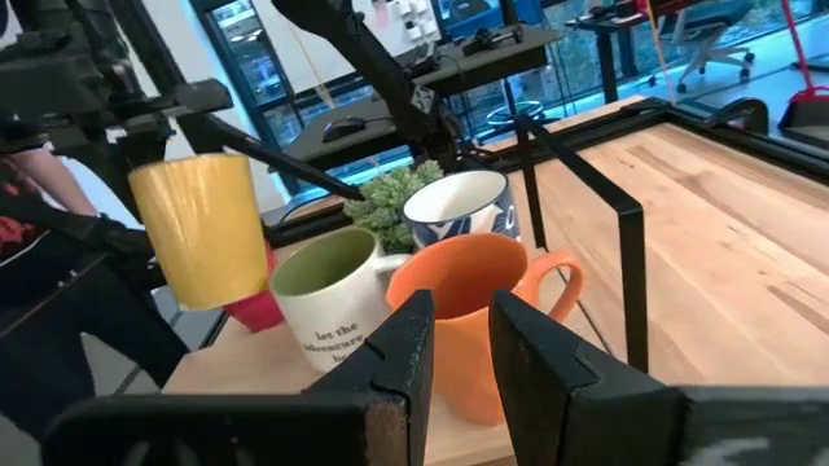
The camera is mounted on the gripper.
Is the handle @ (557,259) to the gripper's left or to its right?
right
Which direction, left or right, aligns the end effector with the orange mug @ (476,264)?
right
Along the direction of approach, how far does the orange mug @ (476,264) lie ahead of the tips? Answer in mm. Roughly is fine. Just the number.
161
How far in the gripper's pointing direction does the handle @ (557,259) lie beyond the fingertips? Answer in mm. Roughly is fine. Just the number.
135
